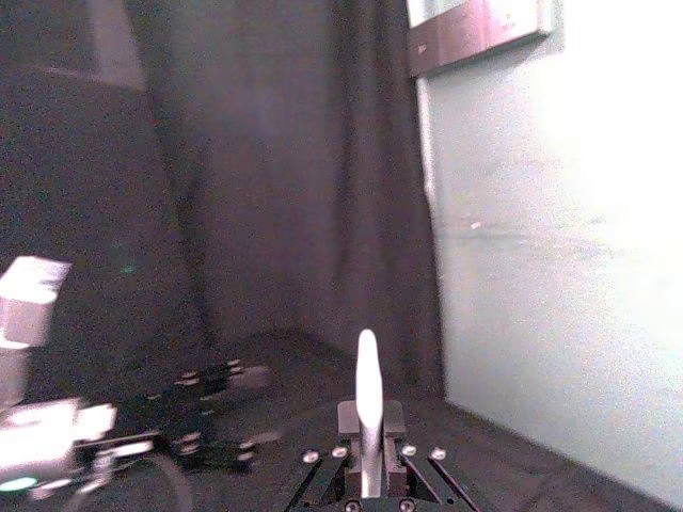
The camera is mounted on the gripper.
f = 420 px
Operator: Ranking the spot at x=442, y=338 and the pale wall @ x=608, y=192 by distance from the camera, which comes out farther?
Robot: spot at x=442, y=338
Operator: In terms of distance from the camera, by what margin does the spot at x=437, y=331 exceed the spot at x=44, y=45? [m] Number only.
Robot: 0.266
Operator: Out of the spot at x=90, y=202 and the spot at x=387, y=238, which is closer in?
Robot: spot at x=90, y=202
